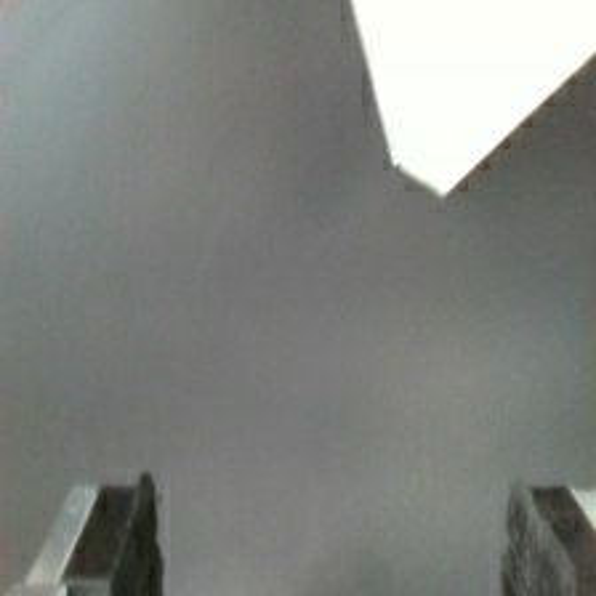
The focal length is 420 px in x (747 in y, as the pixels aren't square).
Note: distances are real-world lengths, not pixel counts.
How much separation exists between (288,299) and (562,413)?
0.334 feet

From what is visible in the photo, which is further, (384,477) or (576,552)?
(384,477)

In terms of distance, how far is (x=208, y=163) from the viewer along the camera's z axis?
134 millimetres

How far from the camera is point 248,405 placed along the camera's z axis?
14.7cm

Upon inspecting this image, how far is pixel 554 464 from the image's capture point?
6.09 inches

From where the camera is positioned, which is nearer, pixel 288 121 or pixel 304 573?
pixel 288 121

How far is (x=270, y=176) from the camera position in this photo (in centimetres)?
13.6

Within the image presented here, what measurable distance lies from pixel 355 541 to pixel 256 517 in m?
0.037

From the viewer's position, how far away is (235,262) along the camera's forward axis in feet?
0.457

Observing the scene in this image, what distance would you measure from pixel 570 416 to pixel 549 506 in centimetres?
9.0

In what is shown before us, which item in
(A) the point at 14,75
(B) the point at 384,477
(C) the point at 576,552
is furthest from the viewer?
(B) the point at 384,477

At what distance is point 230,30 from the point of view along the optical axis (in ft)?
0.421

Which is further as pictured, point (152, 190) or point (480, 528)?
point (480, 528)

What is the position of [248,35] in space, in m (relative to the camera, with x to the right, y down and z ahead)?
(-0.016, -0.044, 0.129)

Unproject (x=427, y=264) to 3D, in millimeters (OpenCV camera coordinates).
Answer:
(42, -5, 142)

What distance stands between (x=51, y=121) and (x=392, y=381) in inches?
4.73

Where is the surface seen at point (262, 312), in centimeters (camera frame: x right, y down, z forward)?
(-1.4, 0.4, 14.2)

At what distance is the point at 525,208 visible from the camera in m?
0.141

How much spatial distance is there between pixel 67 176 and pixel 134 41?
0.106 feet

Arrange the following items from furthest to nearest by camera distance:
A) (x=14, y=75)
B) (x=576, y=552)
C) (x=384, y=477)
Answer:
(x=384, y=477) → (x=14, y=75) → (x=576, y=552)

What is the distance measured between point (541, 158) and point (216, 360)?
0.114 m

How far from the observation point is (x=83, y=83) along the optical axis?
0.423ft

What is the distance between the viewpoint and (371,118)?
134mm
